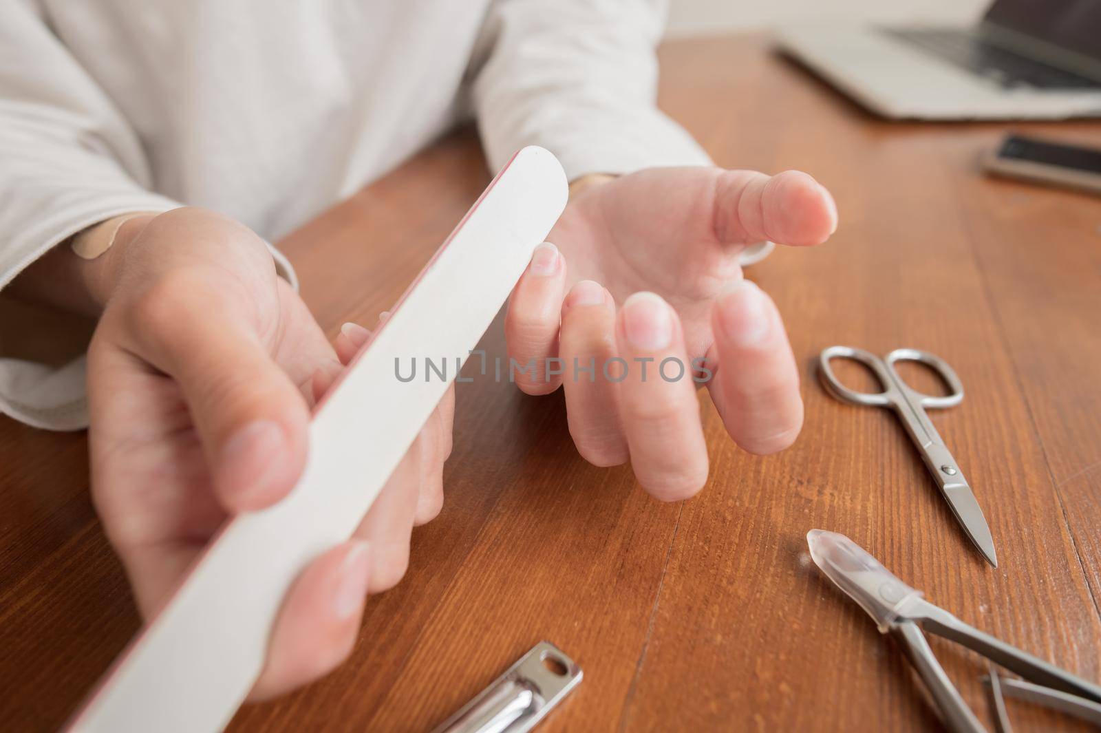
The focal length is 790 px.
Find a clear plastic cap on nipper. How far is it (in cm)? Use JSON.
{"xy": [861, 577], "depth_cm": 17.0}
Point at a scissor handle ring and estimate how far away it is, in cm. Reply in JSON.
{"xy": [934, 367], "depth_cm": 24.8}
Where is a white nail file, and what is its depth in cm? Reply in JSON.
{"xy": [335, 472], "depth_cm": 14.3}
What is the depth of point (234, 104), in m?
0.301
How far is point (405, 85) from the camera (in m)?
0.339
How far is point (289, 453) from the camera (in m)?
0.135
